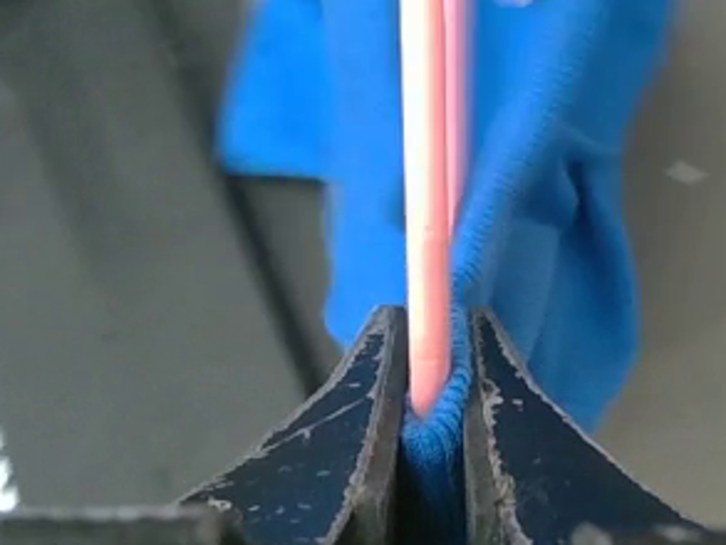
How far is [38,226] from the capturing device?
15.79 inches

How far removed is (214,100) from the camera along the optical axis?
405 mm

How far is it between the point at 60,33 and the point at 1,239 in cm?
9.1

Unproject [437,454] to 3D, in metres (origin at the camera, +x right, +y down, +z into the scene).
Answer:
(0.007, 0.018, 0.096)

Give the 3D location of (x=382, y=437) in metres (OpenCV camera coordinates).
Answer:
(0.002, 0.016, 0.096)

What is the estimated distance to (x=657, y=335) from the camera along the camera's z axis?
1.102 ft

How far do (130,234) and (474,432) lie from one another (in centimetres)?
31.3

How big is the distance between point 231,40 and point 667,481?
0.244 metres

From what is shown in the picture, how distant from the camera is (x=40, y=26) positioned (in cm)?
42.2

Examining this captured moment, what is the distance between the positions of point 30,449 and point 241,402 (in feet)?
0.272

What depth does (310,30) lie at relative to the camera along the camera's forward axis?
0.385 meters

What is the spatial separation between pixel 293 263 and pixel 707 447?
0.546 ft

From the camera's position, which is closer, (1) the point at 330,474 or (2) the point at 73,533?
(2) the point at 73,533

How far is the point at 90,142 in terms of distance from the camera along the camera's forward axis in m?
0.404

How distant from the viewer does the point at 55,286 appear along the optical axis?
1.292ft

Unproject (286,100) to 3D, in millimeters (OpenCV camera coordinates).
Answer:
(-30, -68, 385)

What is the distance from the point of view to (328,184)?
0.383 m

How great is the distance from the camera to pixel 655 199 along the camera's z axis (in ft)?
1.133

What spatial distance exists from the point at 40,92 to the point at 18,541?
1.335ft
